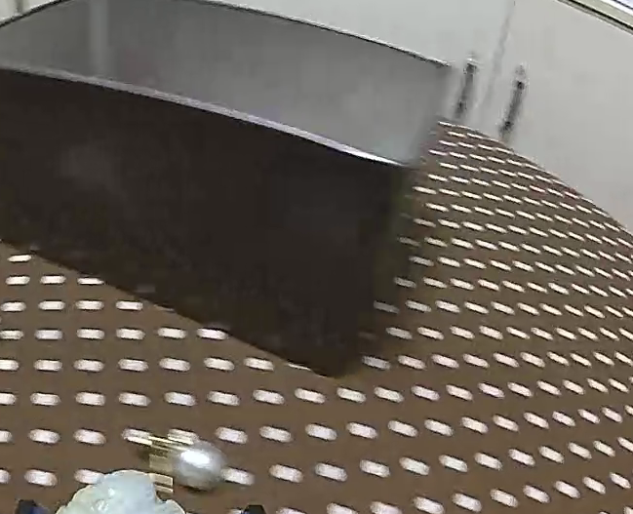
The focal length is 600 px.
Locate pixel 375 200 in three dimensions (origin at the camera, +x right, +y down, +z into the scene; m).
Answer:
(0.013, -0.012, 0.132)

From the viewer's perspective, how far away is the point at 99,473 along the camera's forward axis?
0.126 meters

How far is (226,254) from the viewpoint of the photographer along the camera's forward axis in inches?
6.04

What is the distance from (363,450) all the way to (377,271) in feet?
0.146

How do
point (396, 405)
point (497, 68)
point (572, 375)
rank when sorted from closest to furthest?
1. point (396, 405)
2. point (572, 375)
3. point (497, 68)

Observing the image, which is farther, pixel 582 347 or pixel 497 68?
pixel 497 68

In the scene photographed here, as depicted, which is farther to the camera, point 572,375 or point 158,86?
point 158,86

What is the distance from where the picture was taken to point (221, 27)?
0.698 ft

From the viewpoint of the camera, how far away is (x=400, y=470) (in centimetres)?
14.6

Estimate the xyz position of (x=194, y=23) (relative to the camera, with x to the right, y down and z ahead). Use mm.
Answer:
(-40, -89, 214)

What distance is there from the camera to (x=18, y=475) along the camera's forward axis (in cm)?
12.0

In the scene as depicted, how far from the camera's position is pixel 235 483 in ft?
0.435

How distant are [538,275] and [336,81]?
0.105 meters

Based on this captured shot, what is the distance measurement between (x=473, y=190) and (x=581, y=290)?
0.218 feet

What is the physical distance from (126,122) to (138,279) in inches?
1.96

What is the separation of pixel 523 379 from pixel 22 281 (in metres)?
0.159

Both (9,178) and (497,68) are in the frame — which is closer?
(9,178)

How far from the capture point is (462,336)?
0.193 metres

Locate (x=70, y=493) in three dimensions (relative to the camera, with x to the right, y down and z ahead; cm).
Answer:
(-5.4, 5.3, 12.0)

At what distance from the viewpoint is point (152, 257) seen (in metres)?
0.163

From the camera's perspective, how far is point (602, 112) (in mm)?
750

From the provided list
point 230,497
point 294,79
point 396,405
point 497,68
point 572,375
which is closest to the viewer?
point 230,497

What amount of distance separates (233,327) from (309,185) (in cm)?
5.2
